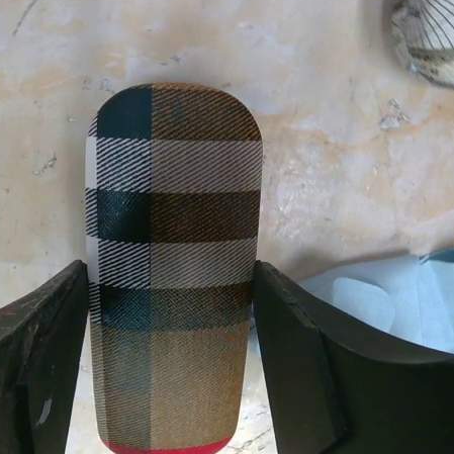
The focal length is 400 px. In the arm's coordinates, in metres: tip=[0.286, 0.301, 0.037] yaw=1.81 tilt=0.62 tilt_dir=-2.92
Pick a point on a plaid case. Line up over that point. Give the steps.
Plaid case: at (173, 155)
Where the gripper would land: (176, 268)
Error right in the image ≈ -0.001 m
Error up in the image ≈ 0.043 m
Image right, in the arm's axes = (cos(yaw), sin(yaw)) = (cos(1.81), sin(1.81)) = (-0.237, 0.972)
Image up, in the arm's axes = (-sin(yaw), cos(yaw)) = (-0.972, -0.237)
Move = error right * image right + error up * image up = -0.001 * (-0.237, 0.972) + 0.043 * (-0.972, -0.237) = (-0.042, -0.011) m
Goal = tip + move = (0.286, 0.301) + (-0.042, -0.011) = (0.244, 0.290) m
Distance to move = sqrt((-0.042)^2 + (-0.011)^2) = 0.043 m
Lined up already (within 0.02 m)? 0.043 >= 0.02, so no
